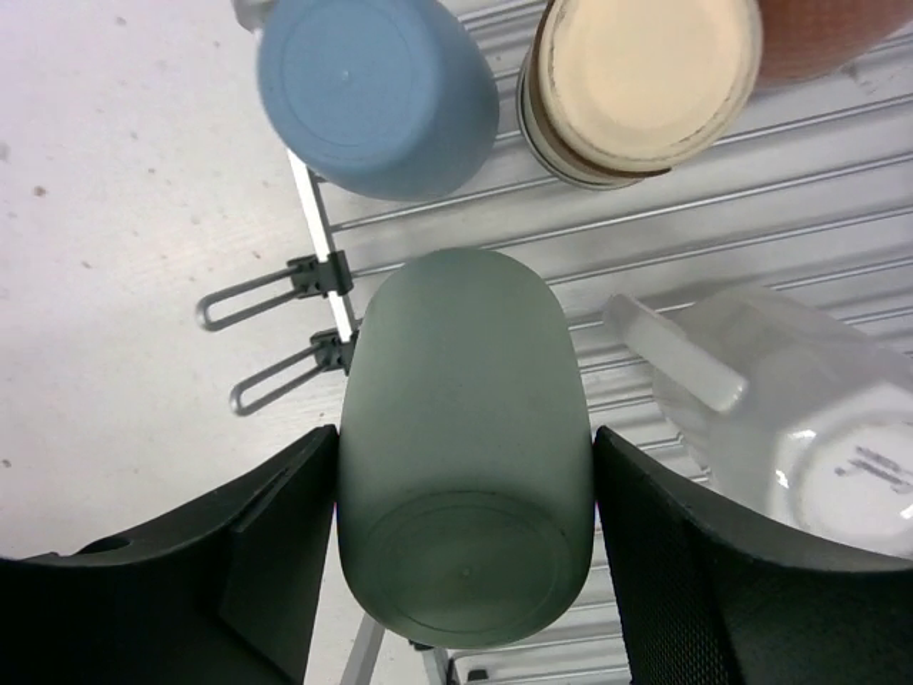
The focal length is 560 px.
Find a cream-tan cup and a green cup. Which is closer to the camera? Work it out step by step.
Cream-tan cup: at (642, 79), depth ~ 16.6 cm
Green cup: at (464, 471), depth ~ 10.8 cm
Compare the depths: 10.8 < 16.6
Closer: green cup
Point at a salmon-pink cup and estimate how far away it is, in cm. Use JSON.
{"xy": [842, 26], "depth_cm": 17.2}
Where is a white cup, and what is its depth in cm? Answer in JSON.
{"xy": [799, 428], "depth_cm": 16.8}
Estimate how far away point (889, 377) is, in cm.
16.9
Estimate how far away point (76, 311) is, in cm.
34.4
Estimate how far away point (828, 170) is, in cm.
28.8
